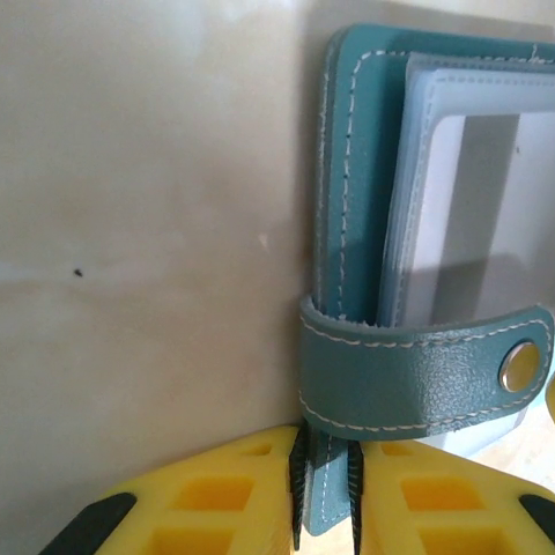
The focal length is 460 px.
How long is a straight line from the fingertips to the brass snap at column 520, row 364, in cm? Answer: 4.1 cm.
